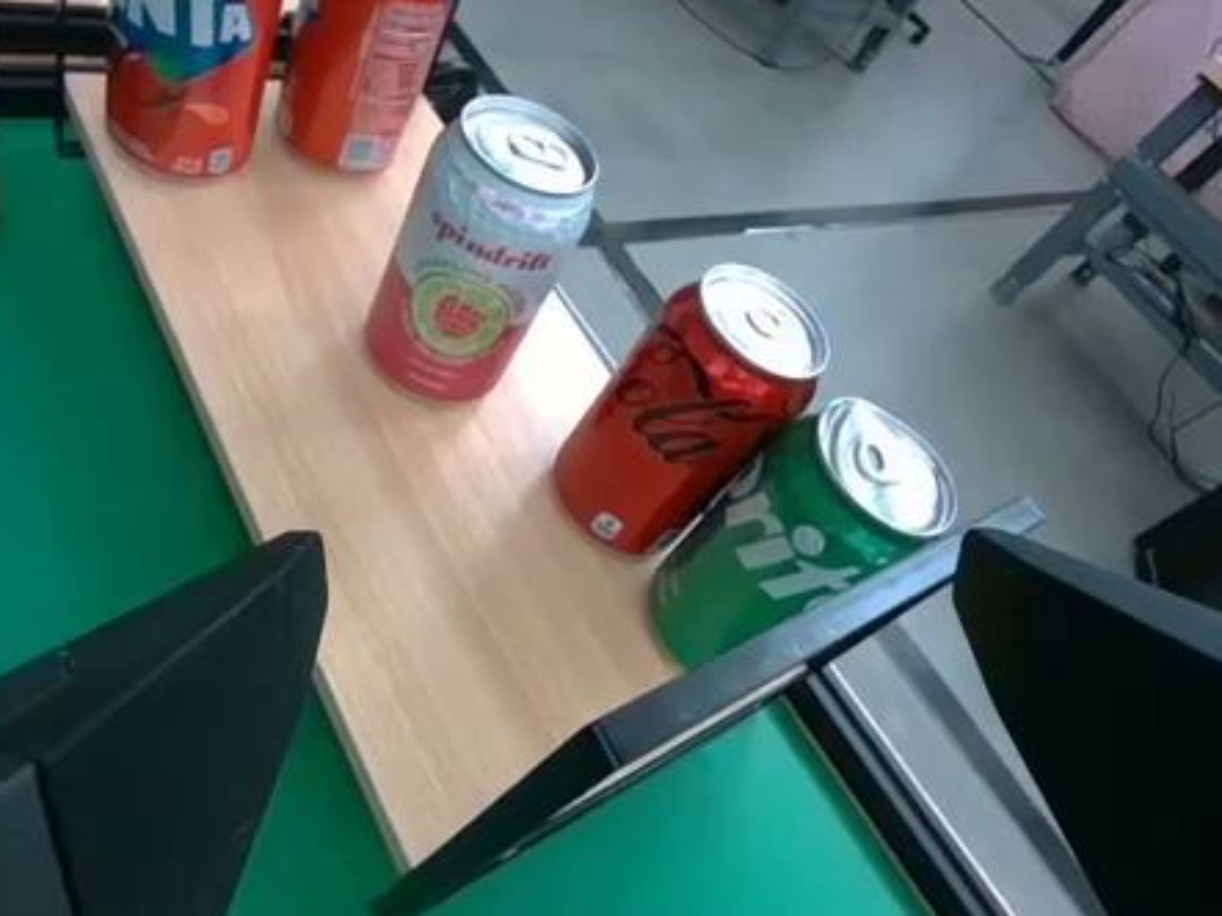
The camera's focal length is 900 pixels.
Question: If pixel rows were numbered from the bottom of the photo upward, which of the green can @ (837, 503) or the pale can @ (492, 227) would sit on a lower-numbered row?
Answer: The green can.

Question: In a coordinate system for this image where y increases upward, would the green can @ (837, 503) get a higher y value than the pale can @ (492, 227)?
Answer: No.

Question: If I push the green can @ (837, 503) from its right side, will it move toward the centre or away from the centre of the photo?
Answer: Toward the centre.

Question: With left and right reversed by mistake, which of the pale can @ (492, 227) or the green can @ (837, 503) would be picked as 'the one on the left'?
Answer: The green can.

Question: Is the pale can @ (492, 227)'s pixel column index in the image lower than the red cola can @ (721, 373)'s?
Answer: Yes.

